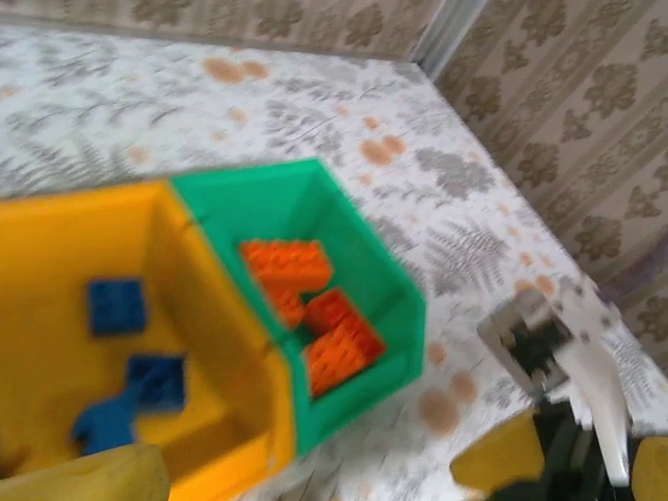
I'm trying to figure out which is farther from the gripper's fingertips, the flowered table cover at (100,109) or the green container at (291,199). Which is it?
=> the flowered table cover
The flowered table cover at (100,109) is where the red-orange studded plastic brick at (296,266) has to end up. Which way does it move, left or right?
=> left
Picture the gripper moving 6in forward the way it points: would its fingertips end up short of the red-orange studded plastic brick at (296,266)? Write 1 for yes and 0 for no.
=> 1
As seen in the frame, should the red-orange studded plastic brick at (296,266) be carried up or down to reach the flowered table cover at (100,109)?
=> up
